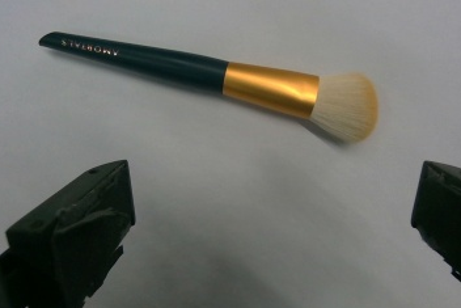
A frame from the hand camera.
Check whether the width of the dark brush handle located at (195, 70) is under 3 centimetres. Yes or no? Yes.
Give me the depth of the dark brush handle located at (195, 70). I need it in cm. 14.2 centimetres.
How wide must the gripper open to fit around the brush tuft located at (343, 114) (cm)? 2.9 centimetres.
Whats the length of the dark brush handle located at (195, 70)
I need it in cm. 9.2 centimetres.
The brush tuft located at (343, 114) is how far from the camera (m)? 0.139 metres.
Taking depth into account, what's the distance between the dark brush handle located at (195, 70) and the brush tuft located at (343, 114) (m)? 0.076 metres.
